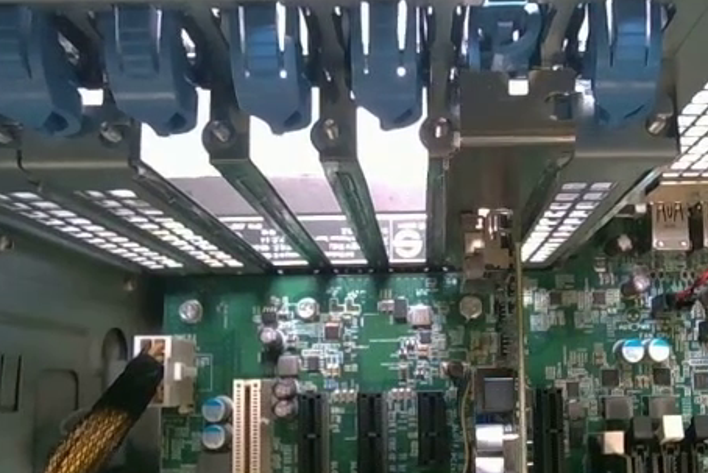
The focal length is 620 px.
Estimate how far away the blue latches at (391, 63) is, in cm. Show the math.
True span ≈ 1.2 cm
Edges: (351, 66), (424, 62)
Span in the image = √((424 − 351)² + (66 − 62)²) = 73 px
Distance = focal length × true span / span in the image = 620 × 1.2 / 73 = 10.2 cm
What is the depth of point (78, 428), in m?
0.149
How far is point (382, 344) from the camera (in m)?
0.221
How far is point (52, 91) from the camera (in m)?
0.103
